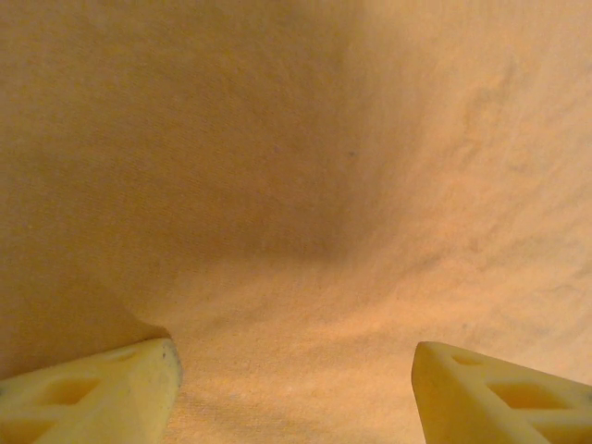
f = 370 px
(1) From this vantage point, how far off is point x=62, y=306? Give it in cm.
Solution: 7.9 centimetres
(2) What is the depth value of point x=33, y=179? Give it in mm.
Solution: 73 millimetres
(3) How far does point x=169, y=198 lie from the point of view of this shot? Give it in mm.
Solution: 86 millimetres
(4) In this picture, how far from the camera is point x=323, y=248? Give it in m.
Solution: 0.111 metres
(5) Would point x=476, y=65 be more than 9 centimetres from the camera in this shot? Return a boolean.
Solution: True
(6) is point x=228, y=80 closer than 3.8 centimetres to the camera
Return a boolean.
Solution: False
